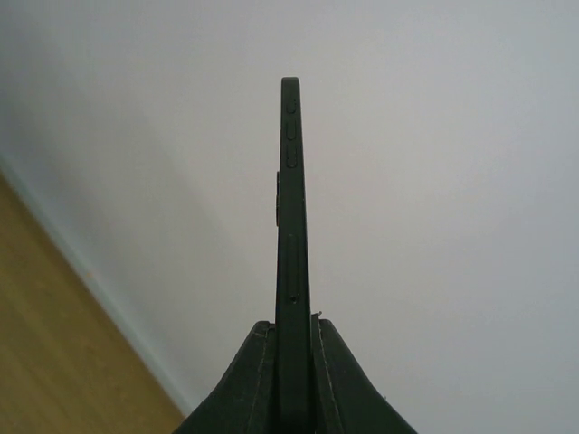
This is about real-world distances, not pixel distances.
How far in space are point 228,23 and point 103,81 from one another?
189 millimetres

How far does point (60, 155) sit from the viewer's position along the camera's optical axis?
50.8 centimetres

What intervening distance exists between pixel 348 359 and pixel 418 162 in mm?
404

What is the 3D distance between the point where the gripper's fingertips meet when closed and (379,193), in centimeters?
37.6

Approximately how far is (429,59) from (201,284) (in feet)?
1.377

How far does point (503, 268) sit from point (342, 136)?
0.265m

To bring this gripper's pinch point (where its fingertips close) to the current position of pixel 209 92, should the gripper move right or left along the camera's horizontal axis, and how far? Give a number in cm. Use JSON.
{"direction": "left", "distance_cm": 10.5}

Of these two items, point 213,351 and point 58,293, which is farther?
point 213,351

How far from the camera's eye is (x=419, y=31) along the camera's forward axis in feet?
1.312

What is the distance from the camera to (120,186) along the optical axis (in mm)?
504

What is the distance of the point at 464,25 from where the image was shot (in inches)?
15.46

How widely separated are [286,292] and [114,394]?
490 mm

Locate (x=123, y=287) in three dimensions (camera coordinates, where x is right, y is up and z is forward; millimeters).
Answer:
(-257, -107, 541)

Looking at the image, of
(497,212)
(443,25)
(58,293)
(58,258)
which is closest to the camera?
(443,25)

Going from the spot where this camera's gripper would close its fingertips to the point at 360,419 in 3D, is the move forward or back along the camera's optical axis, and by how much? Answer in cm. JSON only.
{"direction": "back", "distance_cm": 4.5}

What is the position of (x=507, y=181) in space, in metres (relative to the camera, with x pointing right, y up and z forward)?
(0.262, 0.045, 0.423)

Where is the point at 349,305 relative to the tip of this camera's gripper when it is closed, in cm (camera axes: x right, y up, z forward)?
(8.1, -8.7, 39.5)

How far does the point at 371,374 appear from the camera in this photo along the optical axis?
1.677ft

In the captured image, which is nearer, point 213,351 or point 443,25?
point 443,25

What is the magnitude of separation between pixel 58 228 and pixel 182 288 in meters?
0.211

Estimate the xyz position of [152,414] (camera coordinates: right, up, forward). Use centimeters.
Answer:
(-19.5, -27.6, 49.3)

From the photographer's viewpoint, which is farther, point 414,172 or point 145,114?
point 145,114

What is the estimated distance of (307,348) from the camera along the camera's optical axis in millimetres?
76

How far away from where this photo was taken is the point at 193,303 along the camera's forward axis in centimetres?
52.8

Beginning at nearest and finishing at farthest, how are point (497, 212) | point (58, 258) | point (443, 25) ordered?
point (443, 25) < point (497, 212) < point (58, 258)

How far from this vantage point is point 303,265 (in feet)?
0.293

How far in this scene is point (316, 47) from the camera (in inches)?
16.55
